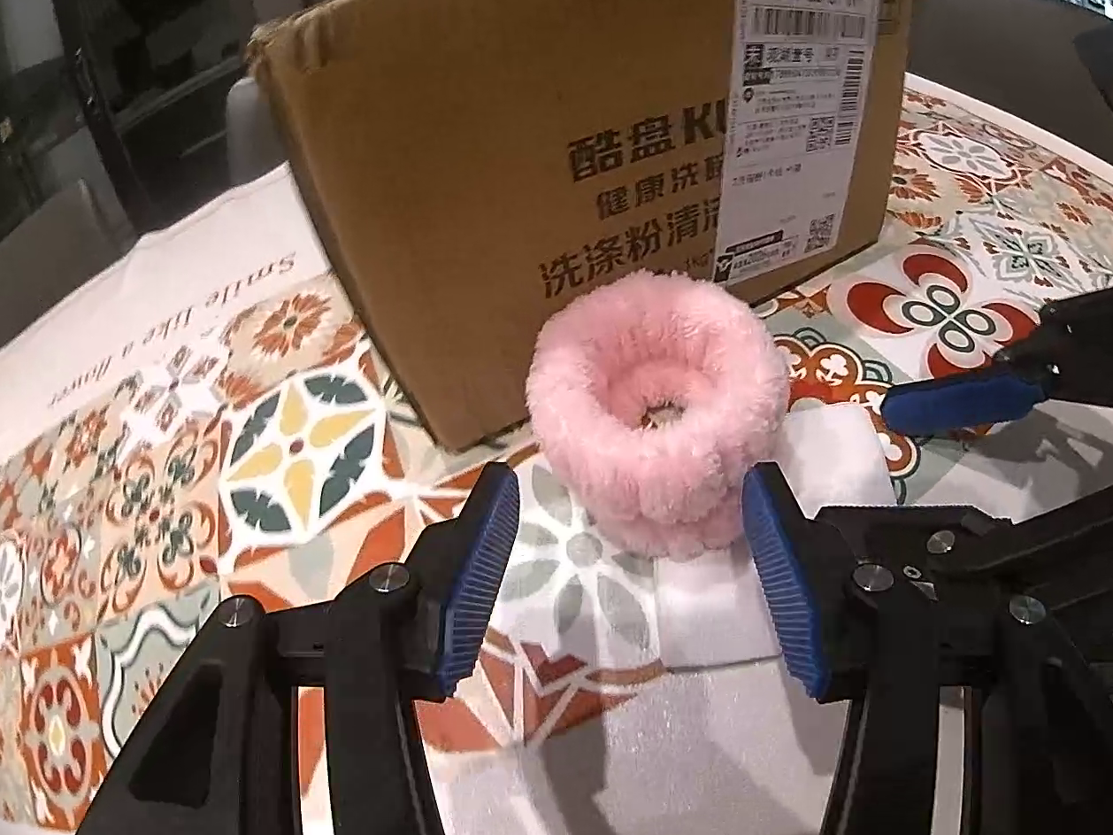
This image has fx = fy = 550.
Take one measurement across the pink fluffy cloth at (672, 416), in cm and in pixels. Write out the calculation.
Physical size ≈ 6.6 cm
Edges: (531, 369), (773, 450)
Apparent size = √((773 − 531)² + (450 − 369)²) = 255 px
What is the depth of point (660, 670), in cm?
12.5
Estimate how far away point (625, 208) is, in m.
0.159
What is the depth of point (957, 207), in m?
0.277
